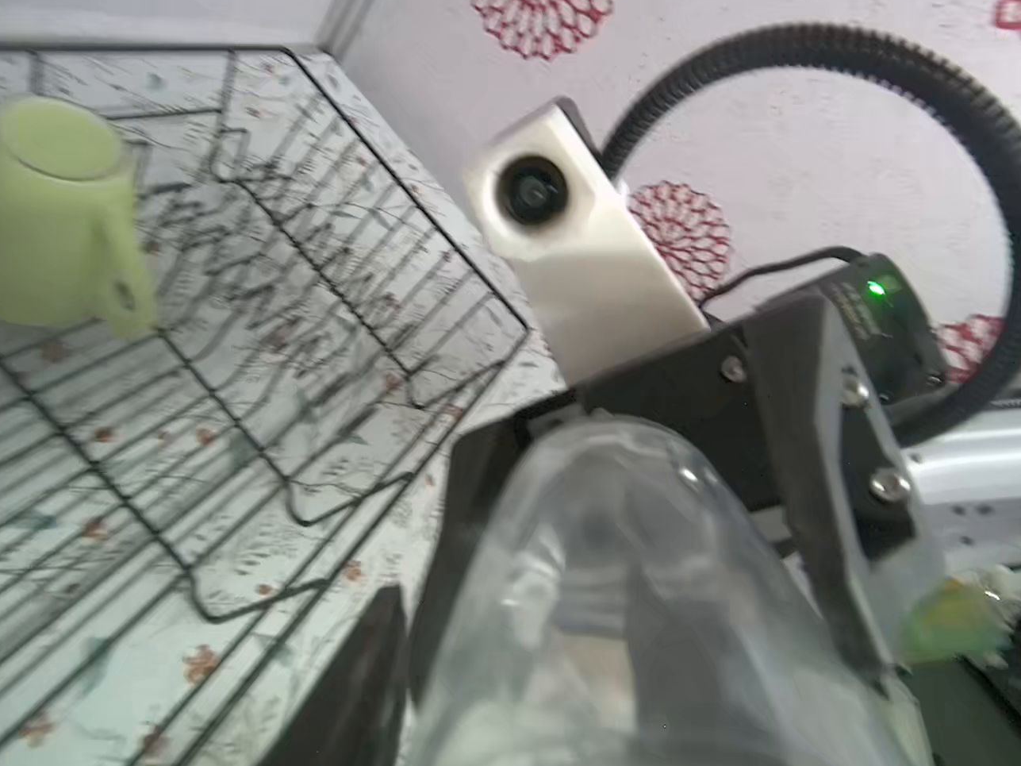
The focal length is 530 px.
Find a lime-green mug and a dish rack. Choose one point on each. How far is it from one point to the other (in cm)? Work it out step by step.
Lime-green mug: pixel (43, 255), depth ≈ 27.4 cm
Dish rack: pixel (90, 513), depth ≈ 29.5 cm
Gap across the image ≈ 13.2 cm
Depth gap = 29.5 - 27.4 = 2.1 cm
Straight-line distance = sqrt(gap across the image^2 + depth gap^2) = sqrt(13.2^2 + 2.1^2) = 13.4 cm
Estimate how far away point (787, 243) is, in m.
0.669
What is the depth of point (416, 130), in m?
0.742
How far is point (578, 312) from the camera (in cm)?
15.1
